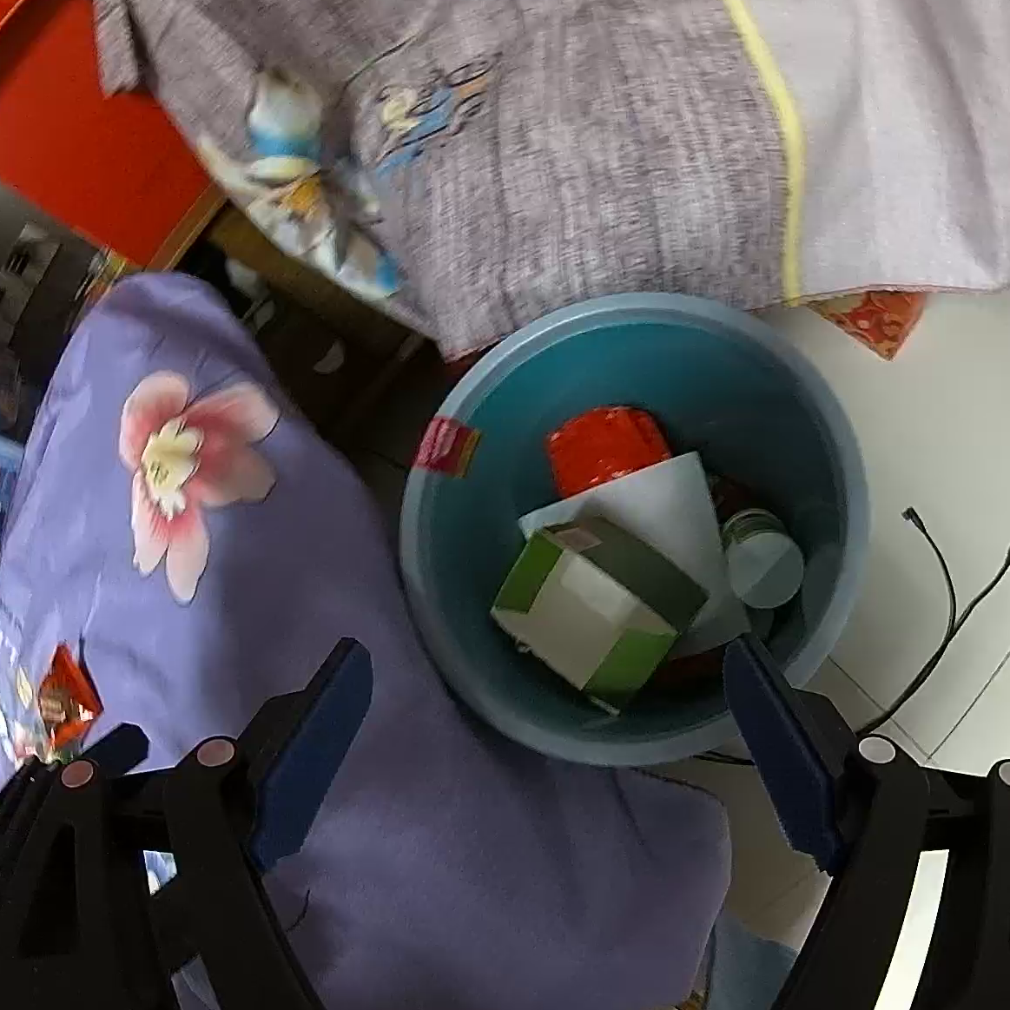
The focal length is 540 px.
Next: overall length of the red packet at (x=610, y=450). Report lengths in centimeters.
7.8 centimeters

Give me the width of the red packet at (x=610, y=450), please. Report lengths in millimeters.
49 millimeters

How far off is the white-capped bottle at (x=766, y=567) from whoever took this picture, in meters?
0.312 meters

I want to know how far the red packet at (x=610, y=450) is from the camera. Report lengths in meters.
0.349 meters

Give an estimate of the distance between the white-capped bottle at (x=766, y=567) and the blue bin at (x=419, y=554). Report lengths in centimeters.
20.8 centimeters

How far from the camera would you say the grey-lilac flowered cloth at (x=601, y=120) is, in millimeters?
243 millimeters

